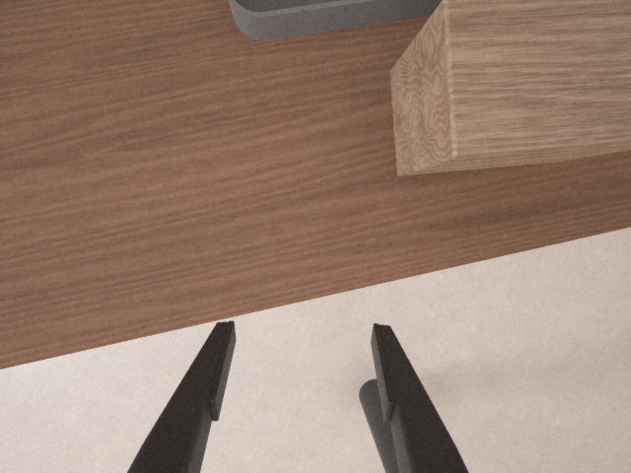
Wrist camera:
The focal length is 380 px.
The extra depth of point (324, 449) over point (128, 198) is 86cm.
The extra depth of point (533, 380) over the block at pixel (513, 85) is 95cm.
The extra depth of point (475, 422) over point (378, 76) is 88cm.
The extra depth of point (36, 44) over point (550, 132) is 5cm.
